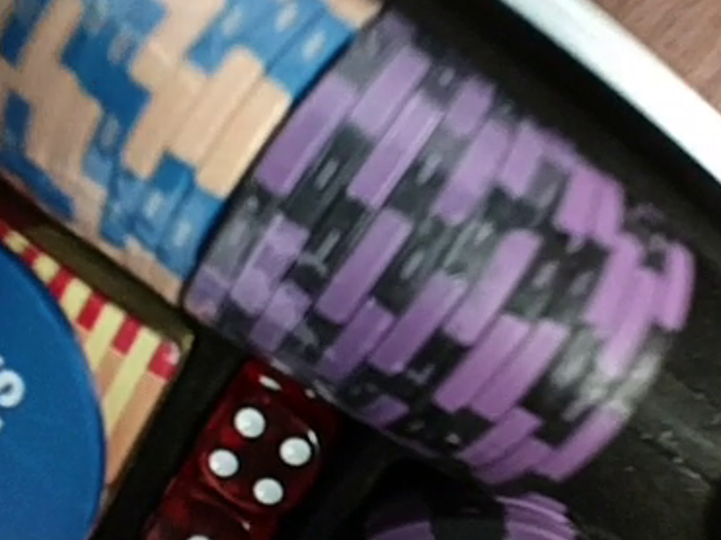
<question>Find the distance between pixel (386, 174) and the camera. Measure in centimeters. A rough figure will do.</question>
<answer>Close to 5 cm.</answer>
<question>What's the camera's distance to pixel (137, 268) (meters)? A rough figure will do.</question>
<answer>The depth is 0.06 m.</answer>
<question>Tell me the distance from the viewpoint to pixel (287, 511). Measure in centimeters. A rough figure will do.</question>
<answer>Roughly 9 cm from the viewpoint.</answer>
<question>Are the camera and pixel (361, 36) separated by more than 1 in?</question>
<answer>yep</answer>
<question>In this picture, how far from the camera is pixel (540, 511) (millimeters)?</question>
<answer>81 mm.</answer>
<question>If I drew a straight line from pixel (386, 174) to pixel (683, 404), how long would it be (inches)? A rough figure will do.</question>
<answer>About 3 in, straight-line.</answer>
